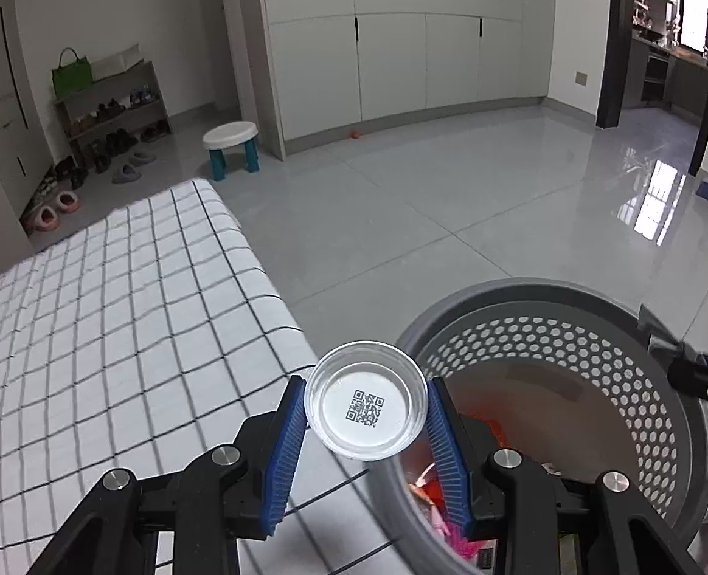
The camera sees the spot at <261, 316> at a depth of 12.4 in.
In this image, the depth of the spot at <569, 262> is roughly 39.3 in.
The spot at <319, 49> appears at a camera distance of 55.4 in.
